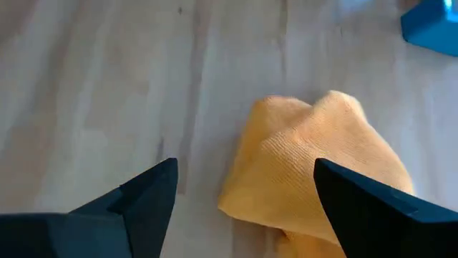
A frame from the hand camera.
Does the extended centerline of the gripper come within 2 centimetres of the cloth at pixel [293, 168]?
nope

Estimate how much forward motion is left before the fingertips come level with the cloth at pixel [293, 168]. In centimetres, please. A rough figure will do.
~3 centimetres

